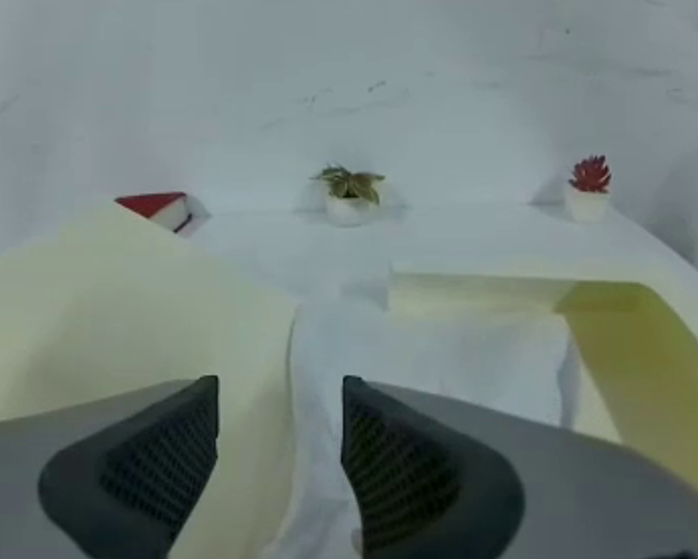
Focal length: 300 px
I'm checking: the surface at (412, 356) further than 0.55 metres from the camera?
[1] Yes
[2] No
=> 2
I'm checking: the surface at (513, 243) further than 0.2 metres from the camera?
[1] Yes
[2] No
=> 1
I'm checking: the surface at (305, 196) further than 0.9 metres from the camera?
[1] No
[2] Yes
=> 1
I'm checking: the surface at (79, 25) further than 0.1 metres from the camera?
[1] No
[2] Yes
=> 2
I'm checking: the surface at (414, 5) further than 0.5 metres from the camera?
[1] Yes
[2] No
=> 2
I'm checking: the surface at (376, 95) further than 0.74 metres from the camera?
[1] Yes
[2] No
=> 2
What depth does the camera see the surface at (43, 152) at?
[1] 0.38 metres
[2] 0.18 metres
[3] 0.13 metres
[4] 0.26 metres
=> 1
